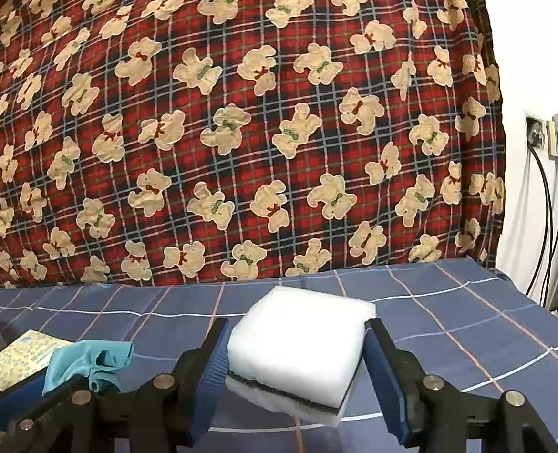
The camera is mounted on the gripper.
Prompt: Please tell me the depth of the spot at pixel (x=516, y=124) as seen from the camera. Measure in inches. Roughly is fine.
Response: 17 inches

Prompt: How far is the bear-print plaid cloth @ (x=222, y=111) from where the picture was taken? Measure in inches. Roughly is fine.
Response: 16 inches

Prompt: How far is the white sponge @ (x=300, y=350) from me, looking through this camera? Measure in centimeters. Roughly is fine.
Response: 10 centimeters

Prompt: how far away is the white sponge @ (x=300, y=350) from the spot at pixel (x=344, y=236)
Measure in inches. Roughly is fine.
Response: 15 inches

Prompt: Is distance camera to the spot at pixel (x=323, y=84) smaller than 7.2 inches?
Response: no

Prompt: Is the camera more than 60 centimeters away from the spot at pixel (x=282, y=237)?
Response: no

